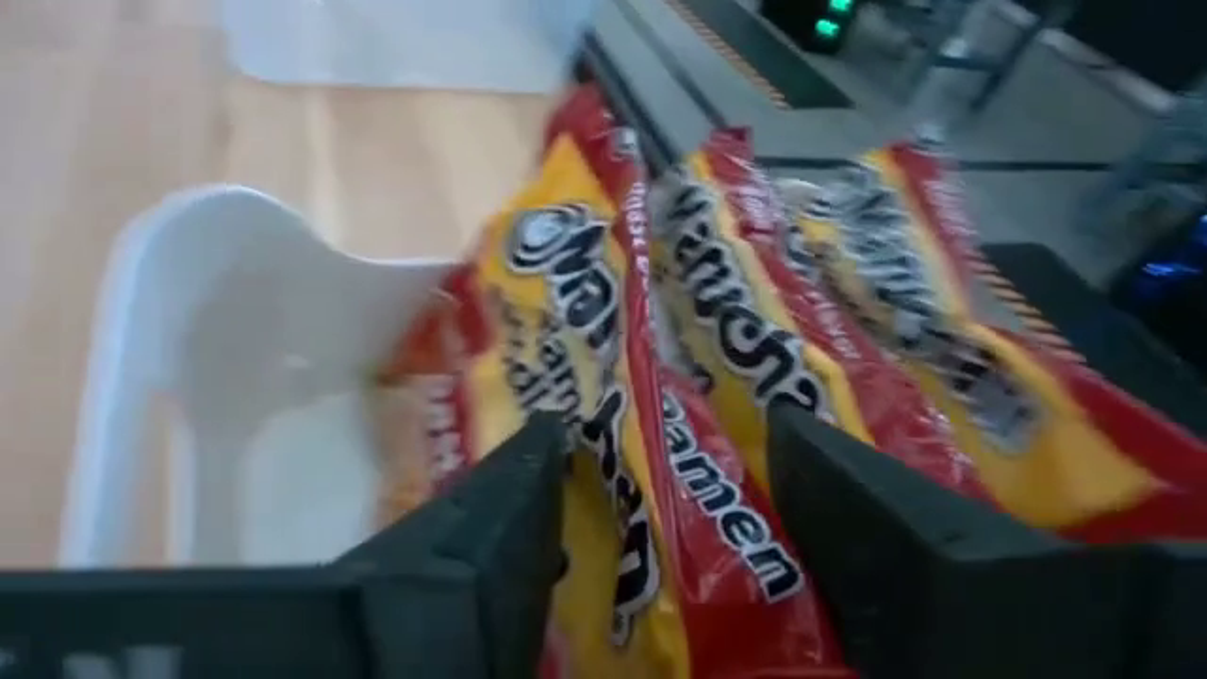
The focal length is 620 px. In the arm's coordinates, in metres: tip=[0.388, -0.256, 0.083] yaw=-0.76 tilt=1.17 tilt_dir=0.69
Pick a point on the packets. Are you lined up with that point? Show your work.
Packets: at (717, 359)
Going straight down, the gripper lands at: (661, 443)
Offset right in the picture ≈ 0.010 m
Offset up in the picture ≈ 0.017 m
Picture right, in the arm's axes = (cos(yaw), sin(yaw)) = (cos(-0.76), sin(-0.76)) = (0.725, -0.689)
Picture up, in the arm's axes = (-sin(yaw), cos(yaw)) = (0.689, 0.725)
Move = offset right · picture right + offset up · picture up = 0.010 · (0.725, -0.689) + 0.017 · (0.689, 0.725) = (0.019, 0.005) m
Goal = tip + move = (0.388, -0.256) + (0.019, 0.005) = (0.407, -0.251) m
Distance to move = √(0.019² + 0.005²) = 0.01965 m
Lined up (within 0.02 m)? 0.01965 < 0.02, so yes
